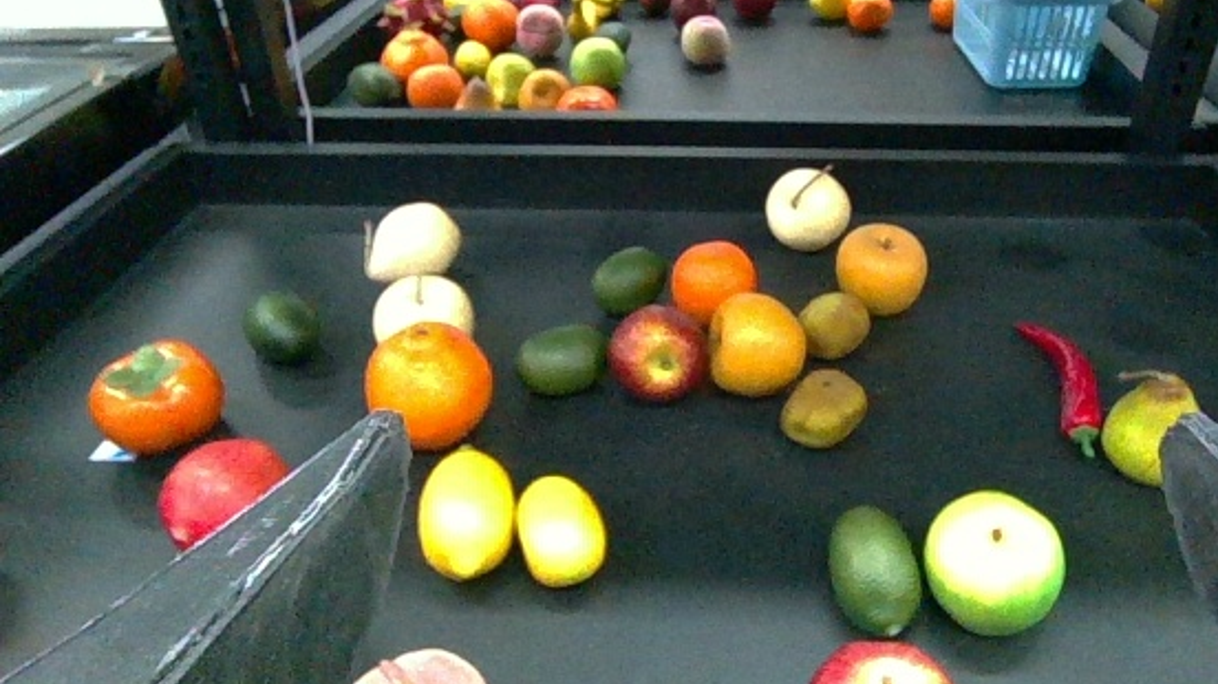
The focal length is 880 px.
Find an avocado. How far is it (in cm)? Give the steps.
Location: (877, 565)
Opposite edges: (828, 576), (918, 567)
Size in pixels = sqrt((918 - 828)^2 + (576 - 567)^2) = 90 px
Actual size ≈ 5.9 cm
Depth = focal length * actual size / size in pixels = 880 * 5.9 / 90 = 57.7 cm
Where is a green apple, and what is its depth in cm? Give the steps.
Location: (994, 561)
Opposite edges: (945, 612), (1042, 515)
Size in pixels = sqrt((1042 - 945)^2 + (612 - 515)^2) = 137 px
Actual size ≈ 9.0 cm
Depth = focal length * actual size / size in pixels = 880 * 9.0 / 137 = 57.8 cm
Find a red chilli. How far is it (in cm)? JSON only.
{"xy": [1077, 389], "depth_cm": 73.7}
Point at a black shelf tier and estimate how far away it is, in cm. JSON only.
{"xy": [665, 660], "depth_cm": 55.0}
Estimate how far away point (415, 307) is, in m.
0.771
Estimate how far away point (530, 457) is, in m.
0.703
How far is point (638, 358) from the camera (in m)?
0.728
